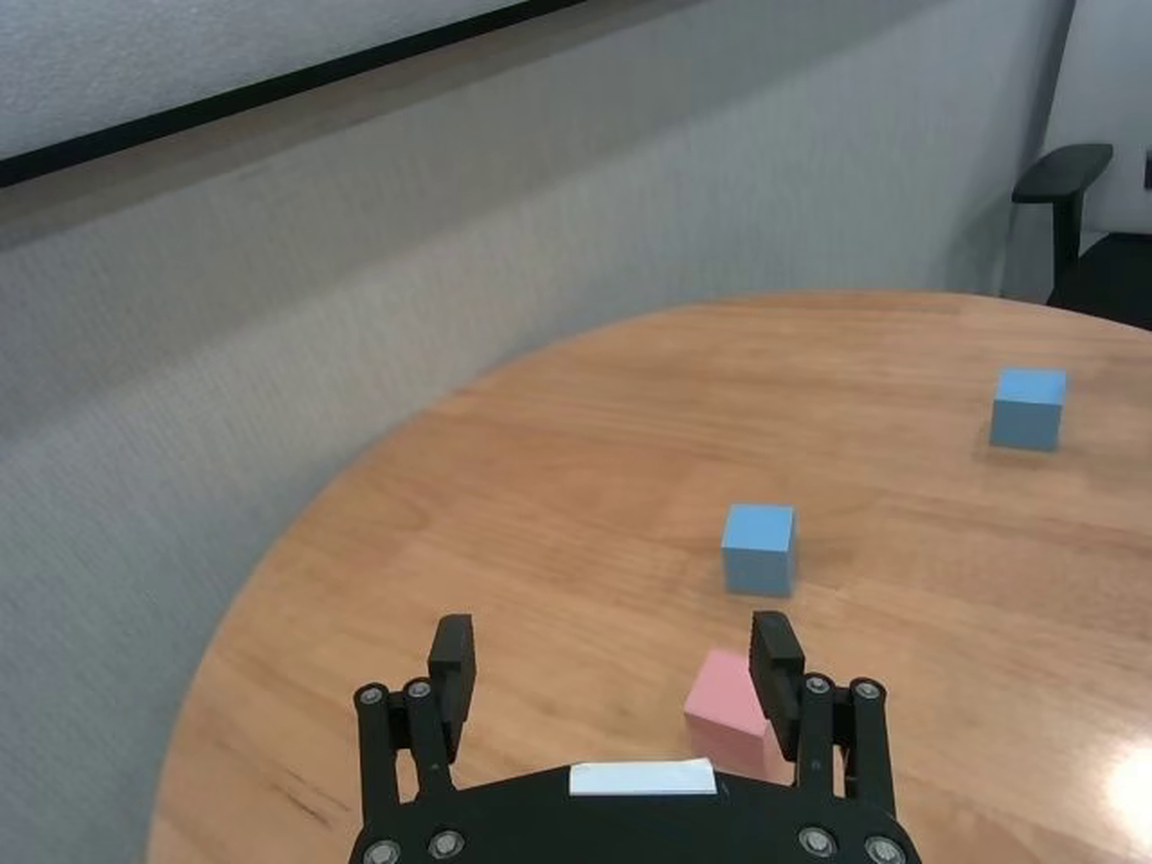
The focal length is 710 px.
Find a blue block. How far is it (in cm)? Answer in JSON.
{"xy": [758, 544], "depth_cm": 31.2}
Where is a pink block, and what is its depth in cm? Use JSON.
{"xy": [729, 733], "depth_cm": 24.8}
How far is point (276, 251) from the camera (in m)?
0.456
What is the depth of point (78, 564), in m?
0.430
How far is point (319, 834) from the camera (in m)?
0.280
